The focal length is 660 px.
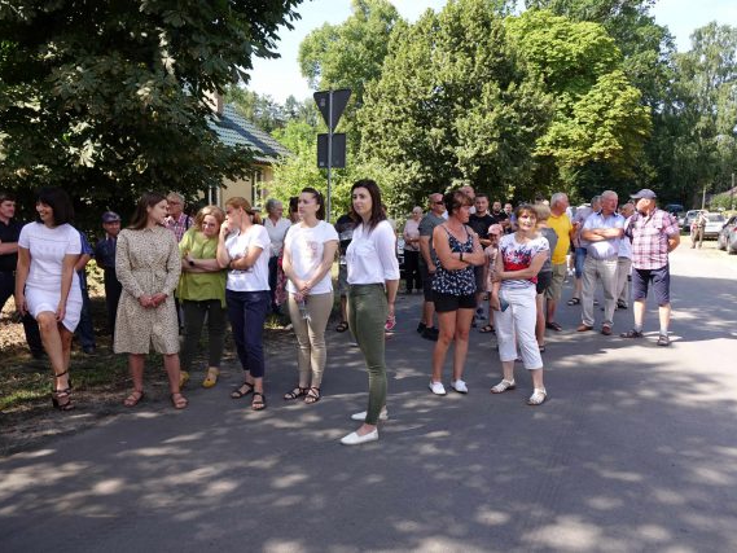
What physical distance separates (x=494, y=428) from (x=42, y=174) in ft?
18.7

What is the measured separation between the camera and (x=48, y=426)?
17.3ft

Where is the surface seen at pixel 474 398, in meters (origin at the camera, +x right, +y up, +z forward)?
(0.98, -1.13, 6.08)

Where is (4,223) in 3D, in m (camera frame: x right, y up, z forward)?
(-4.04, 0.59, 7.26)

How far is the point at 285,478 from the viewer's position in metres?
4.24

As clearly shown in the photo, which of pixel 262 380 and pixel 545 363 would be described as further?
pixel 545 363

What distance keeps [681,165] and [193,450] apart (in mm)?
52888

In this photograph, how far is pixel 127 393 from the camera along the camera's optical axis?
6.20m

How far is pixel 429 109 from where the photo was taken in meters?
28.4

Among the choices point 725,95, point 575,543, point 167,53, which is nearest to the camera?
point 575,543

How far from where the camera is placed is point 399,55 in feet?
97.7

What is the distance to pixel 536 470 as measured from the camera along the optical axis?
4.37m

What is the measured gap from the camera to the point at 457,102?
27.9m

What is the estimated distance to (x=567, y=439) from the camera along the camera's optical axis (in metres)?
4.97

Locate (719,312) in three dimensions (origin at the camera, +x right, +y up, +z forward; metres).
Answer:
(5.96, -0.62, 11.16)

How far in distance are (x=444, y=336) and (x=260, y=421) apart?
1826mm

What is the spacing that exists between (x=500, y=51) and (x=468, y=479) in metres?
26.9

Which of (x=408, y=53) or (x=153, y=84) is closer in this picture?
(x=153, y=84)

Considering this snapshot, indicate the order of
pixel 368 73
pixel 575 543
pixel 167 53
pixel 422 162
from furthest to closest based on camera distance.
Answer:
pixel 368 73 → pixel 422 162 → pixel 167 53 → pixel 575 543

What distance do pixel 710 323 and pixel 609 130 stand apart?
88.2 feet

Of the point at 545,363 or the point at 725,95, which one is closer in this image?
the point at 545,363

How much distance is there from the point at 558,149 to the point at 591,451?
32.9m

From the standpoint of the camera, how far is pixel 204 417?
18.0 ft
